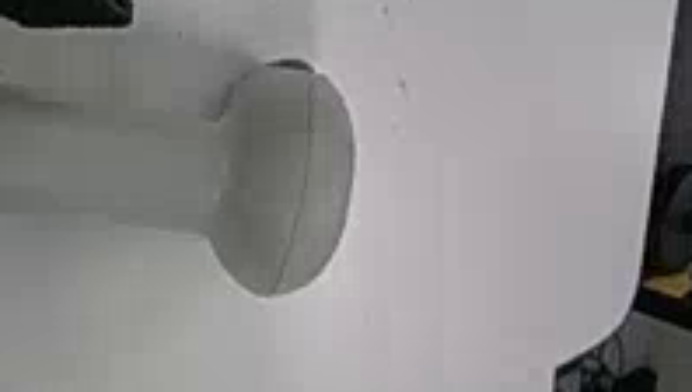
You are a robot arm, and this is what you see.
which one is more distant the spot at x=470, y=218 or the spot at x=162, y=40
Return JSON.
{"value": "spot at x=470, y=218"}
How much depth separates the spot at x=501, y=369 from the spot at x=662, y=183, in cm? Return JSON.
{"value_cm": 162.7}
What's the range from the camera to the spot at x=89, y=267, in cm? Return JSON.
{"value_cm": 24.8}
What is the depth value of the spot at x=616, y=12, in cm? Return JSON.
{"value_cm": 39.4}
